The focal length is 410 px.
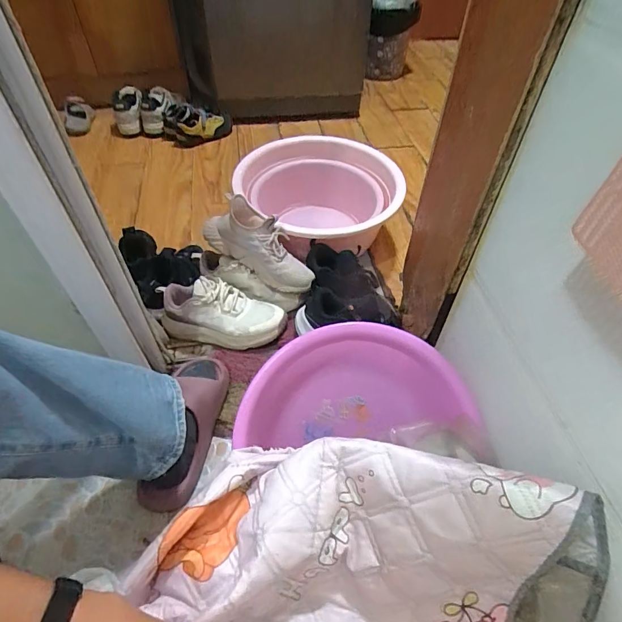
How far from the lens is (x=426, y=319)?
2.209 ft

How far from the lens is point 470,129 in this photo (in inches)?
19.72

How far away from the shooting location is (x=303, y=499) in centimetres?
46.1

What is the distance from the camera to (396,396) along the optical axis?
2.226ft

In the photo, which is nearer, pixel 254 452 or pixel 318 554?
pixel 318 554

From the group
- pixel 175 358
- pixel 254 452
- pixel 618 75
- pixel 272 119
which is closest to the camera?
pixel 618 75

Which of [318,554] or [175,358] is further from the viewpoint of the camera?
[175,358]

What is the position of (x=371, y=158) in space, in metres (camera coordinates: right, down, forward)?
(0.151, -0.378, 1.021)

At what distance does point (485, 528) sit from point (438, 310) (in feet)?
1.091

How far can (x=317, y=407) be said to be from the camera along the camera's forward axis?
0.675 metres

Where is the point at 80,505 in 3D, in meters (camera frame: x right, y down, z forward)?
(-0.367, 0.310, 0.656)

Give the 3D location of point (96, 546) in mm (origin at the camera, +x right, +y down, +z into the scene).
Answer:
(-328, 360, 627)

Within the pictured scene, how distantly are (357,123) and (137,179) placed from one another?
765 millimetres

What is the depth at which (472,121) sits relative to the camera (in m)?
0.494

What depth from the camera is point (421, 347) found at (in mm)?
595

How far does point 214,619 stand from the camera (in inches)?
16.89

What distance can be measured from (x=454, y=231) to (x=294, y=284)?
334 millimetres

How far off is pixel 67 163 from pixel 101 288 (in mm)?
171

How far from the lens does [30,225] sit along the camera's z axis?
47.8 centimetres

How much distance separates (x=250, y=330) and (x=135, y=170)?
2.584 ft

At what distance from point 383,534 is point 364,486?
2.03 inches

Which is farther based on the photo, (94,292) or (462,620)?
(94,292)

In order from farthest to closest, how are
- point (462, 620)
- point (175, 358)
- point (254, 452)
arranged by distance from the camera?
point (175, 358) → point (254, 452) → point (462, 620)
